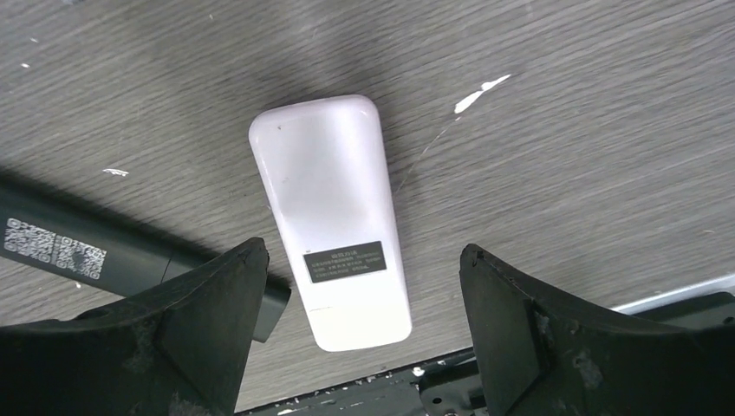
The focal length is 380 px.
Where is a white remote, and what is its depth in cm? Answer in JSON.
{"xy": [315, 138], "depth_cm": 15.0}
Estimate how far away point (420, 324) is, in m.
0.222
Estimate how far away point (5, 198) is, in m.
0.159
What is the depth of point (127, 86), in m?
0.154
